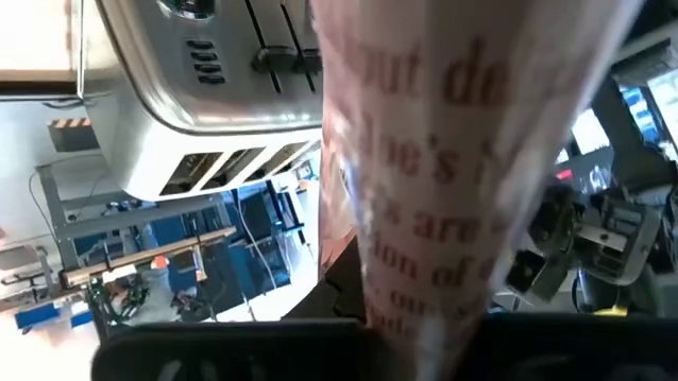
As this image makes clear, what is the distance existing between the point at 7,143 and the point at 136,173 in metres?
2.583

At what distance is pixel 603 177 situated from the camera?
0.996 metres

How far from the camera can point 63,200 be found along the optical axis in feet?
9.421

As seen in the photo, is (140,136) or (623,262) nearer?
(623,262)

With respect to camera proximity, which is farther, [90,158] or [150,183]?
[90,158]

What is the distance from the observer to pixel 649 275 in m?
0.291

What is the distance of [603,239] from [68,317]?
437.5 centimetres

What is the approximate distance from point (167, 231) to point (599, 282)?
353.1 cm

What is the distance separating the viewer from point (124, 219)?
9.986 ft

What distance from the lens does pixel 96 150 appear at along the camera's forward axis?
2711 millimetres

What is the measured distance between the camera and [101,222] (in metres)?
2.965

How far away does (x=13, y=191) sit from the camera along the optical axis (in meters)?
2.851

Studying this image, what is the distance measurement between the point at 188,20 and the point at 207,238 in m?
3.443

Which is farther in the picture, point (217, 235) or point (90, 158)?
point (217, 235)

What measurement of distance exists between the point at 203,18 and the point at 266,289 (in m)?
3.569

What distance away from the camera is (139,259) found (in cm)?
311.5

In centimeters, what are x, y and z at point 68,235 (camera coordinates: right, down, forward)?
(-221.7, 36.6, 283.7)

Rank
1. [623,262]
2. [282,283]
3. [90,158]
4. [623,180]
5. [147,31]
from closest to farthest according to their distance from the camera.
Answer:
[623,262], [147,31], [623,180], [90,158], [282,283]

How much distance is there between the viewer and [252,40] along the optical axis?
313 millimetres

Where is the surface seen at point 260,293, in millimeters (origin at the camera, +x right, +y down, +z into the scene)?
(-805, 1065, 3569)

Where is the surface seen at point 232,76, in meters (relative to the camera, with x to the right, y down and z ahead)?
(-0.089, -0.095, 0.289)

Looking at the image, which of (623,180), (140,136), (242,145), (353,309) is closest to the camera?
(353,309)

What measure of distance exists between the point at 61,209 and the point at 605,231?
3.556 metres
